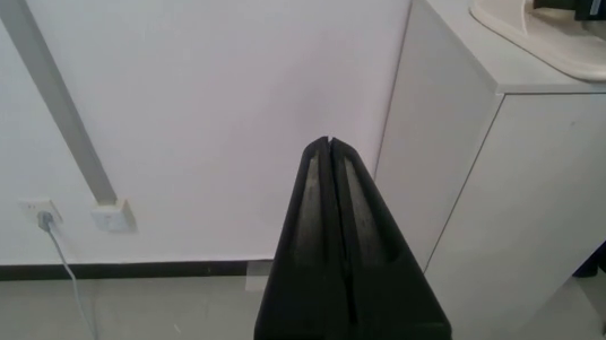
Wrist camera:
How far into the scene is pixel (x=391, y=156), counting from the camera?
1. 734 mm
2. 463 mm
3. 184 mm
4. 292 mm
1
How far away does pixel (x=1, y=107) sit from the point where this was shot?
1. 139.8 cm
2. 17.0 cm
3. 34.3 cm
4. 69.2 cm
4
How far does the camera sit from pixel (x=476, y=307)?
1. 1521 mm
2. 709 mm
2
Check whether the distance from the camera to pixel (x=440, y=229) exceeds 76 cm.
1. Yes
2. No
2
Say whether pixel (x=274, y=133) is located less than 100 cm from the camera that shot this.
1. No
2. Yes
2
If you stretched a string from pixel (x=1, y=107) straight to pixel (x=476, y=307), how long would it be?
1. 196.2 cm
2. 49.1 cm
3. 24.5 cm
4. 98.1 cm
4
